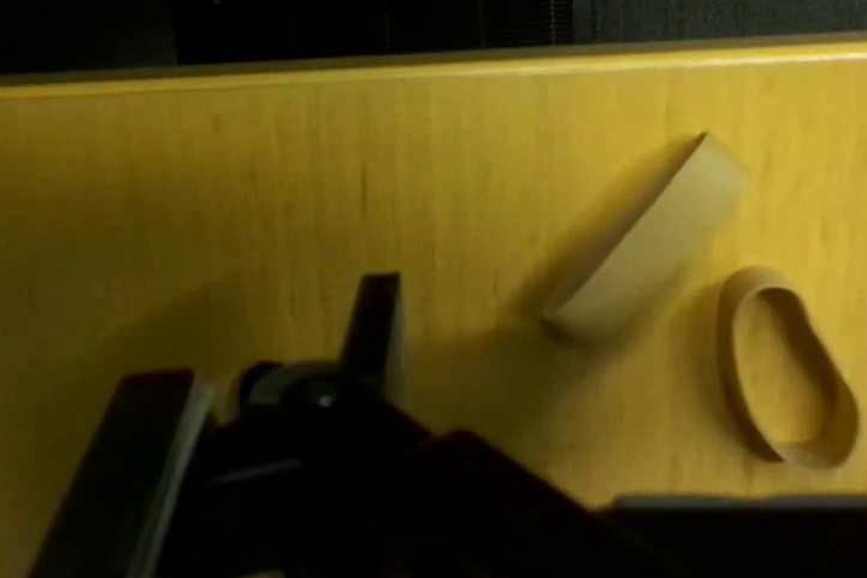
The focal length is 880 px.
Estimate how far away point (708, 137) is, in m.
0.197
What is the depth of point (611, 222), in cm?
21.0
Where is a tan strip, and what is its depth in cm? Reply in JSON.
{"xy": [824, 449], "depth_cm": 22.3}
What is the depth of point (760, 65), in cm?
20.0
